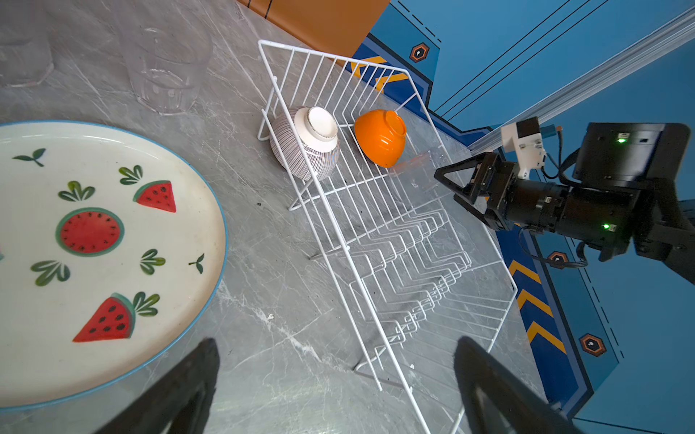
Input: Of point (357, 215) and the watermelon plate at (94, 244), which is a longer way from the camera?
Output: point (357, 215)
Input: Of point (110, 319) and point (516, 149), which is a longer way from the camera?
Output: point (516, 149)
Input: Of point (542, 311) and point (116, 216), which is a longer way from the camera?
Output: point (542, 311)
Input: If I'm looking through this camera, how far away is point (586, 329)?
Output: 606 millimeters
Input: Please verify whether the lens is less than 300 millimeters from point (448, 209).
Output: no
